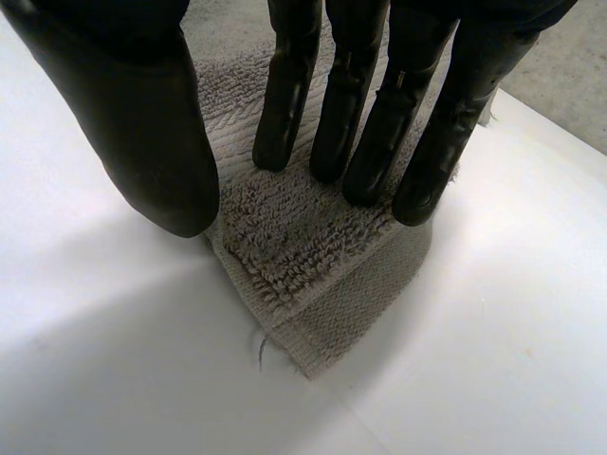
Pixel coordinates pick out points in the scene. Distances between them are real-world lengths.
Q1. Tell me the distance between pixel x=569, y=49 and pixel x=545, y=39. Answer in a sentence.
A1. My estimate is 0.031 metres.

Q2. What's the depth to pixel x=569, y=49? Answer in a sentence.
A2. The camera is 0.461 metres from pixel x=569, y=49.

Q3. How much distance lies between pixel x=525, y=72 and pixel x=543, y=40, point to point? Tell me briefly.
A3. Roughly 0.040 metres in a straight line.

Q4. Let me know the depth of pixel x=556, y=64. Answer in a sentence.
A4. I'd estimate 0.474 metres.

Q5. Tell me the distance from the viewpoint to pixel x=543, y=40. Answer in a sentence.
A5. Pixel x=543, y=40 sits about 0.475 metres away.

Q6. In this picture, how far from the camera is pixel x=546, y=96? Answer in a sentence.
A6. I'd say 0.490 metres.

Q7. I want to know how far pixel x=545, y=39 is from the camera. Tell me briefly.
A7. Around 0.473 metres.

